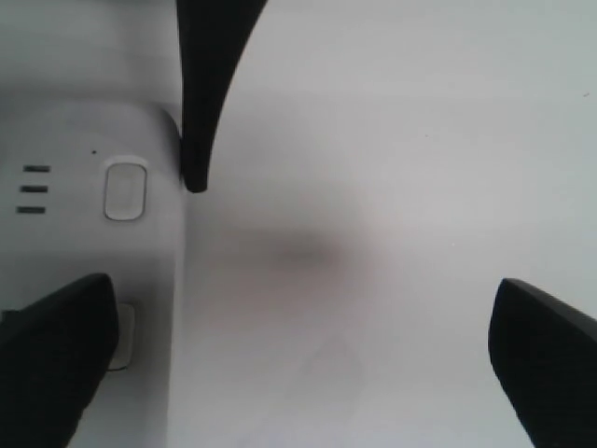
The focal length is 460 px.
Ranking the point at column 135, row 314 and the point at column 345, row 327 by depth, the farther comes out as the point at column 345, row 327.
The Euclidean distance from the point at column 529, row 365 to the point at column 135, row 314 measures 9.9 centimetres.
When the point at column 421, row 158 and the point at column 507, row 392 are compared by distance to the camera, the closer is the point at column 507, row 392.
